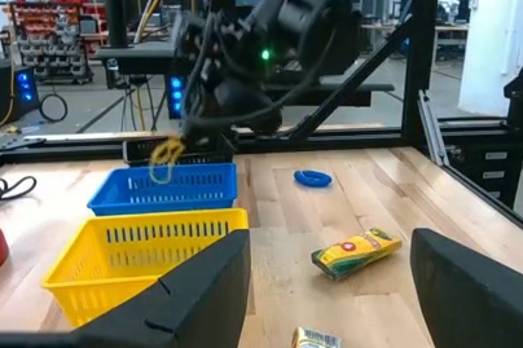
Going by the picture from the wrist, should the gripper shift up or shift down to point at the yellow packet at x=316, y=347? Reply in plain English.
=> In the camera picture, the vertical way to aim at the yellow packet at x=316, y=347 is down.
What forward advance puts the fingertips level with the yellow packet at x=316, y=347? Reply in plain English.
=> The approach depth from the fingertips to the yellow packet at x=316, y=347 is about 132 mm.
